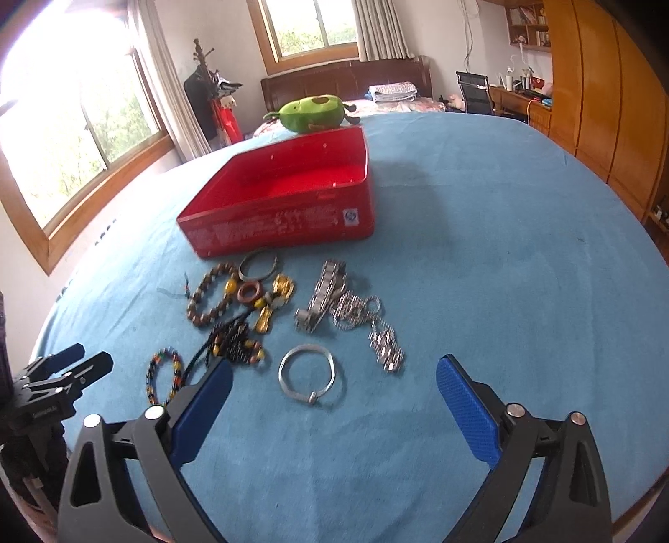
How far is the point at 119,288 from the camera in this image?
13.28 inches

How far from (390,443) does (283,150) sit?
1.526ft

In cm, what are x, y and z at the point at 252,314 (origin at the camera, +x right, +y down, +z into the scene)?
(-8.1, 2.9, 24.5)

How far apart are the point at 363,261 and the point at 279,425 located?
0.569 ft

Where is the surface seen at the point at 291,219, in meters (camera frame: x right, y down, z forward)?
(-0.046, -0.071, 0.270)

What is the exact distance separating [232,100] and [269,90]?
0.50 metres

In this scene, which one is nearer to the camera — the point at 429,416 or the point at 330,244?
the point at 429,416

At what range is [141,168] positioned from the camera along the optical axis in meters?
1.34

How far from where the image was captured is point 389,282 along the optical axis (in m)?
0.24

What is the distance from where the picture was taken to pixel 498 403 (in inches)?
2.70

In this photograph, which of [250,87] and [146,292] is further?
[250,87]

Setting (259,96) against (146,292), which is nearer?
(146,292)

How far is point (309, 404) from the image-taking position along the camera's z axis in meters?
0.18

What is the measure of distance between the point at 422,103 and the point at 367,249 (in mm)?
2383

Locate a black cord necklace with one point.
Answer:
(234, 343)

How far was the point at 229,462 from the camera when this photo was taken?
15.3cm

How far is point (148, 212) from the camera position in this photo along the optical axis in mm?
544

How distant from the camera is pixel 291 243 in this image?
29.6 centimetres
